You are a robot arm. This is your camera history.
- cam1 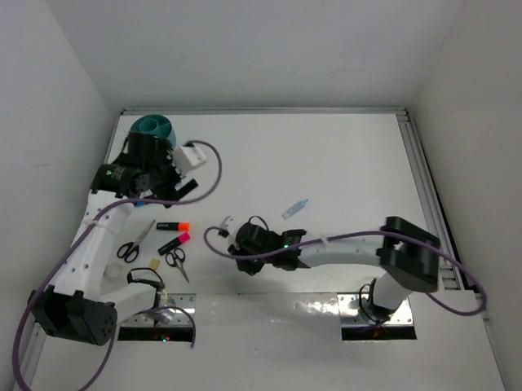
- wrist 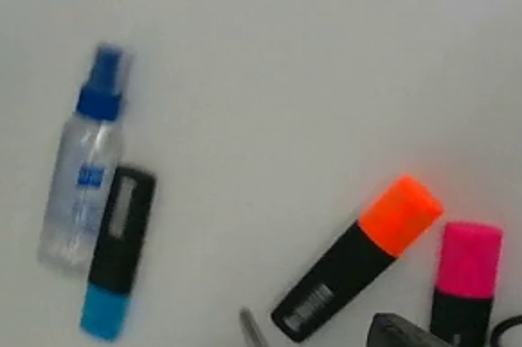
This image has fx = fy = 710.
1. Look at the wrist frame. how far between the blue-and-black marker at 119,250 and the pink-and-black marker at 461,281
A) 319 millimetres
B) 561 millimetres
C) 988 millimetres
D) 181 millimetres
D)
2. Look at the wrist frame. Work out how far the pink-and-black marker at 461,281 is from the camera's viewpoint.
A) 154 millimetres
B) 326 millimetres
B)
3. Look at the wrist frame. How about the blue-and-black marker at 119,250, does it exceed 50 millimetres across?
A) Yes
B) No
B)
